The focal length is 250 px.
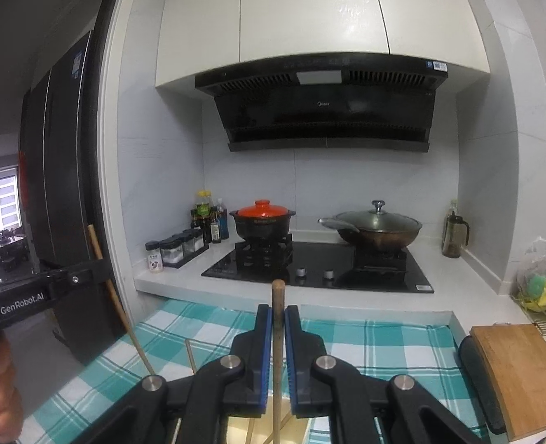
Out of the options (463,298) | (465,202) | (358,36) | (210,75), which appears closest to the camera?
(463,298)

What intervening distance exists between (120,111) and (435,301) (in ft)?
3.813

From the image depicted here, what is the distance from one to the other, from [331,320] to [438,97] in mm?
1081

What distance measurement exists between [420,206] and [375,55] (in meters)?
0.698

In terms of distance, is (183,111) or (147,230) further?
(183,111)

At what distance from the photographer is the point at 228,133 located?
3.568 feet

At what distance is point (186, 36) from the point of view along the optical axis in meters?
0.770

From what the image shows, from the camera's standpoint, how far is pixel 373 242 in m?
0.747

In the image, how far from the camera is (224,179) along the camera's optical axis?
1.267 meters

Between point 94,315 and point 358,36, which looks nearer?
point 358,36

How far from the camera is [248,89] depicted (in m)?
0.903

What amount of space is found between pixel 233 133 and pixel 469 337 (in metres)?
1.131

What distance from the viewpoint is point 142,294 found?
0.826 meters

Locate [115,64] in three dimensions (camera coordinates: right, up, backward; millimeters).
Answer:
(-540, 563, -626)

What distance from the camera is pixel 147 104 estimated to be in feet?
2.737

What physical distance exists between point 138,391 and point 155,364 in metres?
0.548

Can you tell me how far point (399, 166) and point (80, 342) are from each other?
1.932m

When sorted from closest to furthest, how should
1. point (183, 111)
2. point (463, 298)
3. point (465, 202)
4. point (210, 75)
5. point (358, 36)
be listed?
1. point (463, 298)
2. point (358, 36)
3. point (210, 75)
4. point (465, 202)
5. point (183, 111)

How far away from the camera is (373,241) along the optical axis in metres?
0.744

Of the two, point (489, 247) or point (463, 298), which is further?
point (489, 247)

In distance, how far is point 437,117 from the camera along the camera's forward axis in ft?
2.985

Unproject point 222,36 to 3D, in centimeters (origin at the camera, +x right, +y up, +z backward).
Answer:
(-18.6, 69.2, -73.7)

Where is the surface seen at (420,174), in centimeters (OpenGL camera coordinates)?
(66.1, 22.9, -99.1)
